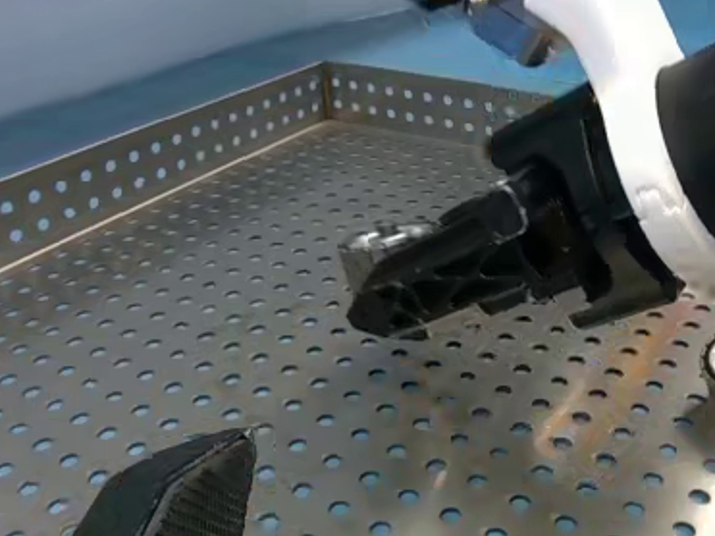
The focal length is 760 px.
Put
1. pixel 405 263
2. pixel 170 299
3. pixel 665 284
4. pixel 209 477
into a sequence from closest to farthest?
pixel 209 477 → pixel 665 284 → pixel 405 263 → pixel 170 299

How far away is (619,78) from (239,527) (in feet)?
0.483

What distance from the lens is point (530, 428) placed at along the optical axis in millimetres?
249

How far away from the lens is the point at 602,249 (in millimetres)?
212

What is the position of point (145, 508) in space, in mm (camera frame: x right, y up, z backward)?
(-21, -24, -78)

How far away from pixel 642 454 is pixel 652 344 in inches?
2.58

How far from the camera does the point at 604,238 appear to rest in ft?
0.686

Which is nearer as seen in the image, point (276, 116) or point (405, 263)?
point (405, 263)

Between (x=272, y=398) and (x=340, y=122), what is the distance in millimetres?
317

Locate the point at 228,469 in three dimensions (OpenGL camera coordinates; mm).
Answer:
(-16, -25, -96)

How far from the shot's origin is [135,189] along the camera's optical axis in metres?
0.440

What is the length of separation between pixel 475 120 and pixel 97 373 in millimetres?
296

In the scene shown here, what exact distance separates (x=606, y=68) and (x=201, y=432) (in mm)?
173

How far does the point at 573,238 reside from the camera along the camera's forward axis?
0.215 m

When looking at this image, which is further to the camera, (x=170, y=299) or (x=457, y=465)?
(x=170, y=299)

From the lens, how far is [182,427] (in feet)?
0.877

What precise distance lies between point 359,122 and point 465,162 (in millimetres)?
106

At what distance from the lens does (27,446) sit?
10.45 inches

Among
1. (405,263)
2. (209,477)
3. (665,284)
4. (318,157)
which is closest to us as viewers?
(209,477)

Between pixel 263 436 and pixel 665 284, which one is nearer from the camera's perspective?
pixel 665 284

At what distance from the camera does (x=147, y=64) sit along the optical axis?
670mm

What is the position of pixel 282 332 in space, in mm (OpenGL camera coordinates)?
(-30, -27, -315)

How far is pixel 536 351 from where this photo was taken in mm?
286
